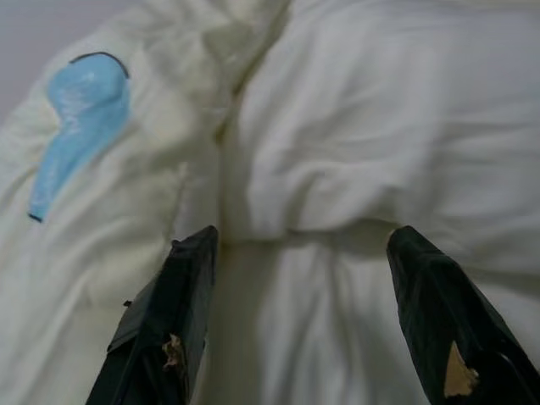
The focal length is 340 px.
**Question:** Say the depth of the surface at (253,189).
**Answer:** The depth is 192 mm.

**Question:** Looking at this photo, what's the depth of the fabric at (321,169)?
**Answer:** The depth is 179 mm.

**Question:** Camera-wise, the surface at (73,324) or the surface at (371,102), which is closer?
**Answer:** The surface at (73,324) is closer.

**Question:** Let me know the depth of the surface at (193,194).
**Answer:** Its depth is about 175 mm.

